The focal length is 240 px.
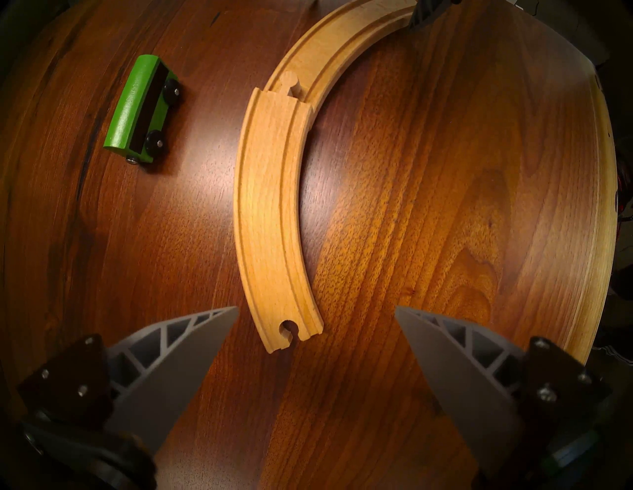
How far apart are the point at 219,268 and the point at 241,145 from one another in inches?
3.30

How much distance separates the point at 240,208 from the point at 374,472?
0.220 m

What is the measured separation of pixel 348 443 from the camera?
6.23 inches

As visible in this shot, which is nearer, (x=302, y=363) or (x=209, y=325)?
(x=209, y=325)

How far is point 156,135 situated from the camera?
0.155 meters

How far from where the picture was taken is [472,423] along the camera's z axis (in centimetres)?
6.0

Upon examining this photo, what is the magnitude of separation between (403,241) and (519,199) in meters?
0.095

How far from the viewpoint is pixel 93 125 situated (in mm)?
173

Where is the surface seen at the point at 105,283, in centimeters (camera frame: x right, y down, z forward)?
(-17.0, 3.0, 17.0)

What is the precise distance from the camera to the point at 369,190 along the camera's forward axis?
0.528 ft

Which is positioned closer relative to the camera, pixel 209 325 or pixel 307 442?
pixel 209 325

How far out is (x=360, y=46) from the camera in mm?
151

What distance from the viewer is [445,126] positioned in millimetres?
159

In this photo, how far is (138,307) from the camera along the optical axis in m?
0.168

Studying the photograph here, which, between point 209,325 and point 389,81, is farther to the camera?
point 389,81

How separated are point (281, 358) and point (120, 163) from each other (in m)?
0.199

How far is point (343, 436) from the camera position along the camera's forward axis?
6.25 inches

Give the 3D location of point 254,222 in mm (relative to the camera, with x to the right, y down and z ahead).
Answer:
(-38, -14, 149)

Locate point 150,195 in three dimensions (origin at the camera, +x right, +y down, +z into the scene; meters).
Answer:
(-0.125, -0.038, 0.169)

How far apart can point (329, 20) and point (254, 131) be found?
11.0 cm
